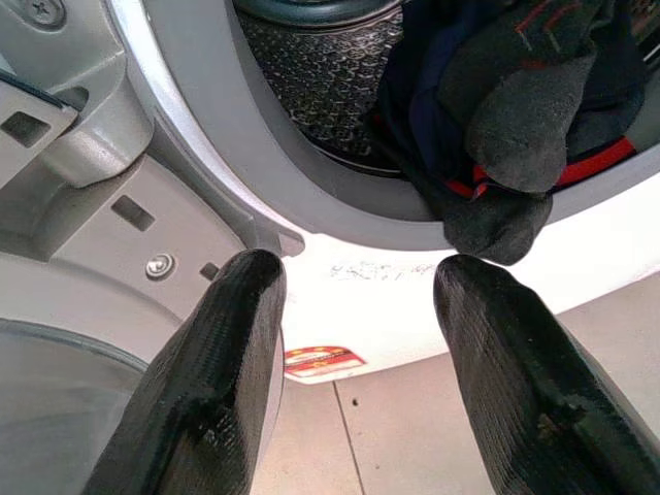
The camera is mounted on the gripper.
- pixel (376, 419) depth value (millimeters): 526
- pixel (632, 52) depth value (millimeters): 251
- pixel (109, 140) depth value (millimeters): 134
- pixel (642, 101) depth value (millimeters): 258
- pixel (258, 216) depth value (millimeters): 195
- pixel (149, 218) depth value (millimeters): 151
